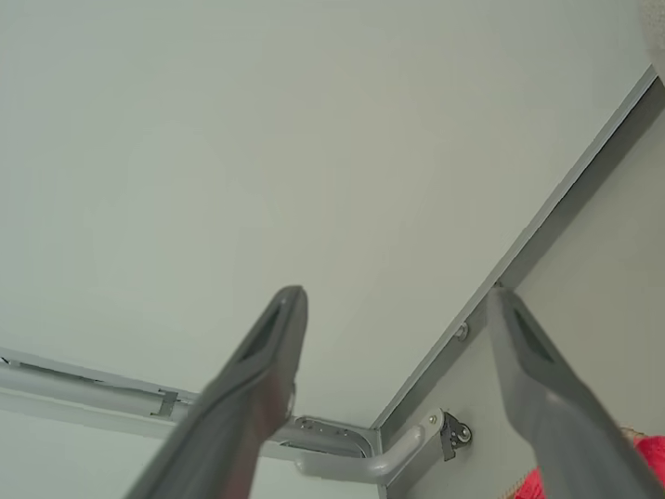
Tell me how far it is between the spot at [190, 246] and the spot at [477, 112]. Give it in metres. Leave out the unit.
0.447
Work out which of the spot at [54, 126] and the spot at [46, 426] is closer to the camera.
spot at [54, 126]
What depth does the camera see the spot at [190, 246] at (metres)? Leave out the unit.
0.690
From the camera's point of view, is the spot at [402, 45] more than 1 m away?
no
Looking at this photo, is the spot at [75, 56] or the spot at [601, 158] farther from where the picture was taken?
spot at [601, 158]
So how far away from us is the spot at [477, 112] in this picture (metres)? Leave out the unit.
0.589
